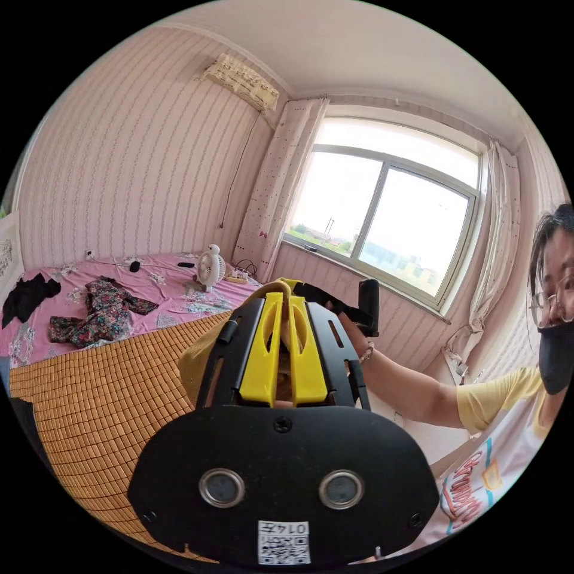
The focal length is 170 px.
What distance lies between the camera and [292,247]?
1.889 metres

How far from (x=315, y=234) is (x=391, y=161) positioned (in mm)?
1299

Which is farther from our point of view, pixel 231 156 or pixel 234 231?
pixel 234 231

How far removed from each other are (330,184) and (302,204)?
1.457 ft

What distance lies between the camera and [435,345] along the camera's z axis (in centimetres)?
123.1

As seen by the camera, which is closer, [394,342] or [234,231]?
[394,342]

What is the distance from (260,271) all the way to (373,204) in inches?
58.37

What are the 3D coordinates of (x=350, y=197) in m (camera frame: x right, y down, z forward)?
(0.685, -1.082, 1.667)

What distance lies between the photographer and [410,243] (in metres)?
1.422

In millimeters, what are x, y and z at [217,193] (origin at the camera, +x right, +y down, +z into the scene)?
(-802, -1096, 1583)

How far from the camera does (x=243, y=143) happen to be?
4.585 feet

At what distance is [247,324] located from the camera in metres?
0.090

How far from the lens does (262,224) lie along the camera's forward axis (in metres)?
1.928

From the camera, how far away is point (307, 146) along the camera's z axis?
1378mm

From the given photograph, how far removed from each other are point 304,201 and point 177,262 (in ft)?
5.309

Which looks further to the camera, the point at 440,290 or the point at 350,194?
the point at 350,194

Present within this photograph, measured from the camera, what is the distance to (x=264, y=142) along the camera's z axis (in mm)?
1543

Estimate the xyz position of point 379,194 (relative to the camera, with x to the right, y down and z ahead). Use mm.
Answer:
(976, -1054, 1487)

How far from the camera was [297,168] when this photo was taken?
58.44 inches

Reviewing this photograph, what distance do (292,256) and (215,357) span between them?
188.1 centimetres

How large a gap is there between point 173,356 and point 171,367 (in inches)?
2.20
